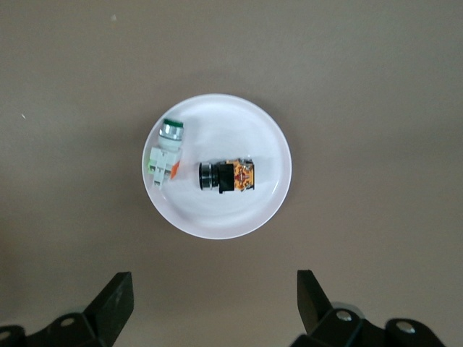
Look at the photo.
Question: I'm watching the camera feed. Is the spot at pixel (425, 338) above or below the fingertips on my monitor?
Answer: below

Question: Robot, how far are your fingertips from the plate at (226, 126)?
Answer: 22 cm

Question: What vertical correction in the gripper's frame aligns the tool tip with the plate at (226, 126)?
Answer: 10 cm up

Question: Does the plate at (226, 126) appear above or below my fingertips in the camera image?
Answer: above

